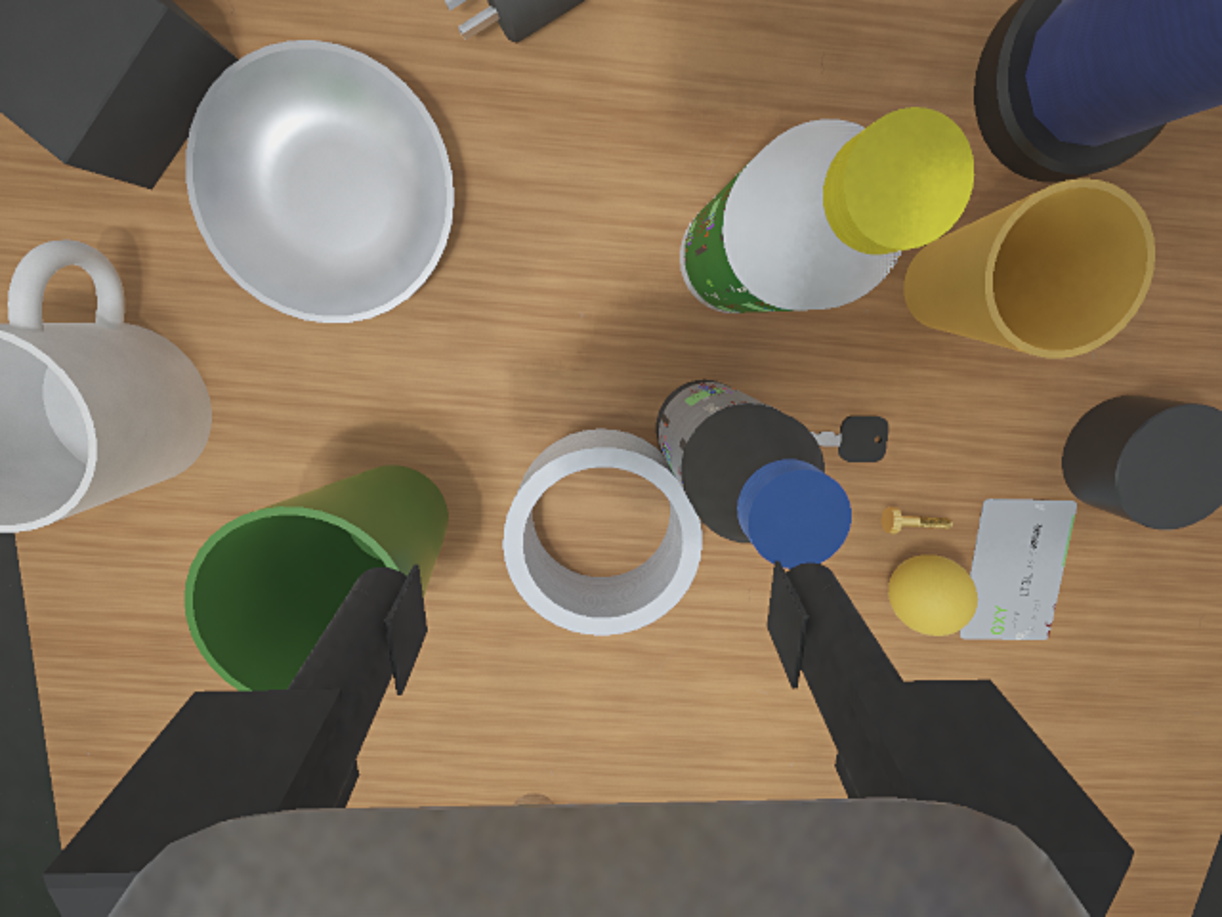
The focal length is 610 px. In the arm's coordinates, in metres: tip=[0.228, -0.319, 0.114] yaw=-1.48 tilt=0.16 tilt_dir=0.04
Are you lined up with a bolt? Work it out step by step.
Bolt: pixel (896, 518)
Going straight down, the gripper lands at: (594, 455)
Gap right in the image: about 0.162 m
Gap up in the image: about -0.043 m
Image right, in the arm's axes = (cos(yaw), sin(yaw)) = (cos(-1.48), sin(-1.48)) = (0.091, -0.996)
Image up, in the arm's axes = (-sin(yaw), cos(yaw)) = (0.996, 0.091)
Move = gap right * image right + gap up * image up = 0.162 * (0.091, -0.996) + (-0.043) * (0.996, 0.091) = (-0.028, -0.165) m
Target = tip + move = (0.228, -0.319) + (-0.028, -0.165) = (0.200, -0.484) m
Length of the move = sqrt((-0.028)^2 + (-0.165)^2) = 0.167 m
Lined up (within 0.02 m)? 0.167 >= 0.02, so no
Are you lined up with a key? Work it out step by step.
Key: pixel (858, 438)
Going straight down, the gripper lands at: (594, 455)
Gap right in the image: about 0.142 m
Gap up in the image: about -0.001 m
Image right, in the arm's axes = (cos(yaw), sin(yaw)) = (cos(-1.48), sin(-1.48)) = (0.091, -0.996)
Image up, in the arm's axes = (-sin(yaw), cos(yaw)) = (0.996, 0.091)
Move = gap right * image right + gap up * image up = 0.142 * (0.091, -0.996) + (-0.001) * (0.996, 0.091) = (0.012, -0.142) m
Target = tip + move = (0.228, -0.319) + (0.012, -0.142) = (0.240, -0.461) m
Length of the move = sqrt(0.012^2 + (-0.142)^2) = 0.143 m
Lined up (within 0.02 m)? 0.143 >= 0.02, so no
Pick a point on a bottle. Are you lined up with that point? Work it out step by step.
Bottle: pixel (753, 472)
Going straight down, the gripper lands at: (594, 455)
Gap right in the image: about 0.049 m
Gap up in the image: about 0.015 m, after correcting for the viewing angle (in raw pixels, the point is below the landing spot)
Image right, in the arm's axes = (cos(yaw), sin(yaw)) = (cos(-1.48), sin(-1.48)) = (0.091, -0.996)
Image up, in the arm's axes = (-sin(yaw), cos(yaw)) = (0.996, 0.091)
Move = gap right * image right + gap up * image up = 0.049 * (0.091, -0.996) + 0.015 * (0.996, 0.091) = (0.019, -0.047) m
Target = tip + move = (0.228, -0.319) + (0.019, -0.047) = (0.247, -0.366) m
Length of the move = sqrt(0.019^2 + (-0.047)^2) = 0.051 m
Lined up (within 0.02 m)? 0.051 >= 0.02, so no
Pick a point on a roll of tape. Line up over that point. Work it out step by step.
Roll of tape: pixel (615, 593)
Going straight down, the gripper lands at: (594, 455)
Gap right in the image: about 0.011 m
Gap up in the image: about -0.080 m
Image right, in the arm's axes = (cos(yaw), sin(yaw)) = (cos(-1.48), sin(-1.48)) = (0.091, -0.996)
Image up, in the arm's axes = (-sin(yaw), cos(yaw)) = (0.996, 0.091)
Move = gap right * image right + gap up * image up = 0.011 * (0.091, -0.996) + (-0.080) * (0.996, 0.091) = (-0.079, -0.018) m
Target = tip + move = (0.228, -0.319) + (-0.079, -0.018) = (0.149, -0.337) m
Length of the move = sqrt((-0.079)^2 + (-0.018)^2) = 0.081 m
Already lined up (within 0.02 m)? 0.081 >= 0.02, so no
